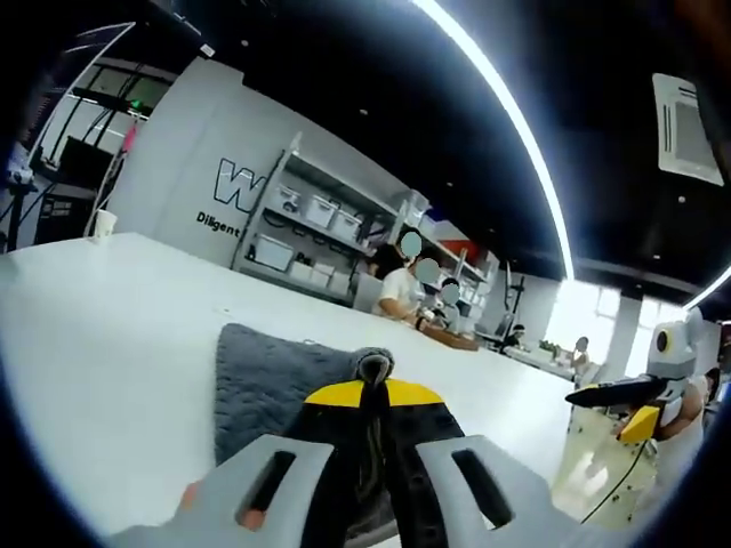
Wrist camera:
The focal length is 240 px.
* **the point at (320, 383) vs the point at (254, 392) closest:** The point at (254, 392)
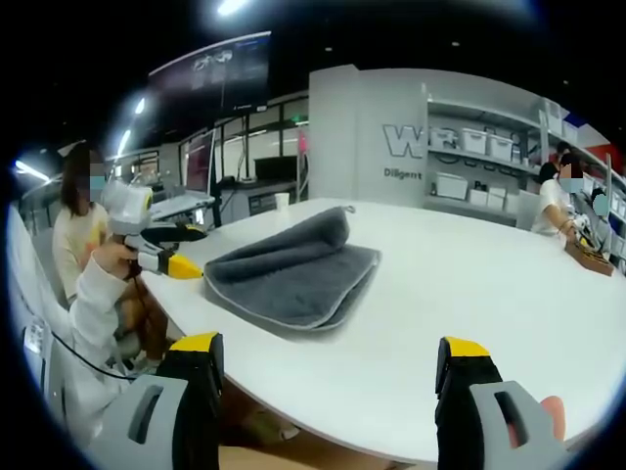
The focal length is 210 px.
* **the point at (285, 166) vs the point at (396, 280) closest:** The point at (396, 280)
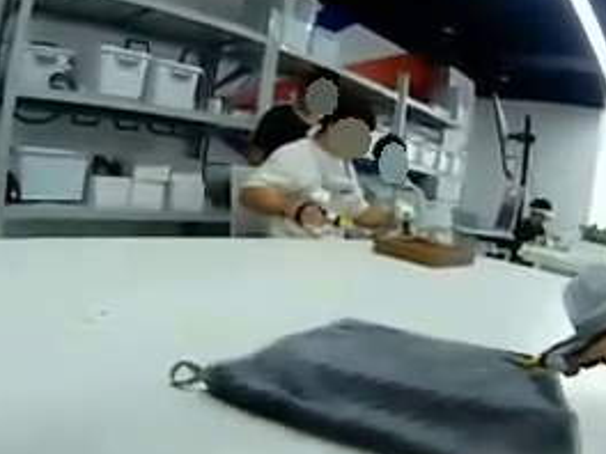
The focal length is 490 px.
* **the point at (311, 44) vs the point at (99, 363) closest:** The point at (99, 363)
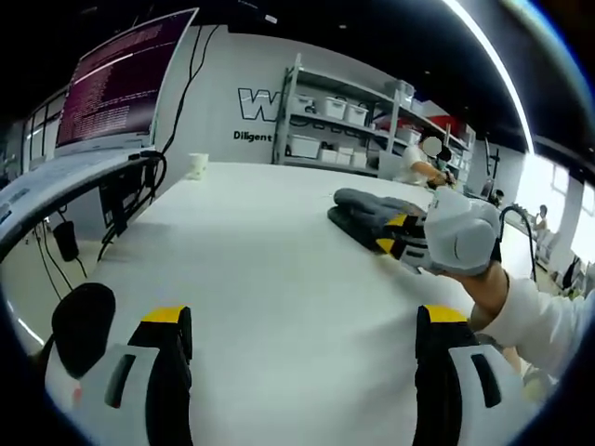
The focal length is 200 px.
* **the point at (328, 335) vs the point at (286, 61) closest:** The point at (328, 335)
